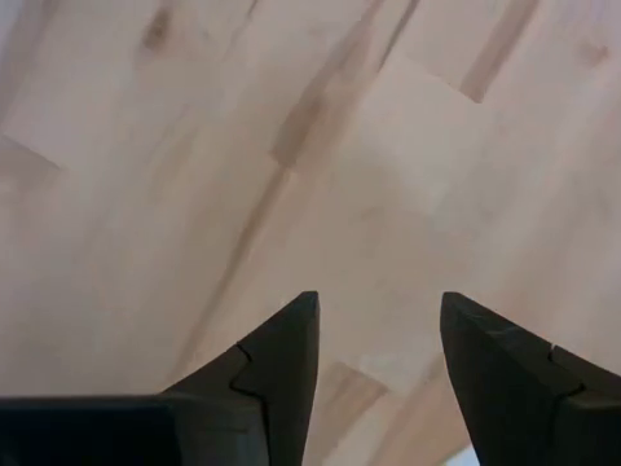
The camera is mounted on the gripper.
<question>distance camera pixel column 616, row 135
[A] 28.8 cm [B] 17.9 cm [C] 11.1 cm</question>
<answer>B</answer>
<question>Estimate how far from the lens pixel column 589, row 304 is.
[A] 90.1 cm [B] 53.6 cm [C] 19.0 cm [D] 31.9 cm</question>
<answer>C</answer>
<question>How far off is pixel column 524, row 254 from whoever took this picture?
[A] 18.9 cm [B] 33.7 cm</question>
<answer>A</answer>
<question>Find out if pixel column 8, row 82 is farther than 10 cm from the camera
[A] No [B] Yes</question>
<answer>B</answer>
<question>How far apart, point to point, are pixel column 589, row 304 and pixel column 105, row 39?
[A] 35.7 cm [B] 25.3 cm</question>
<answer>B</answer>
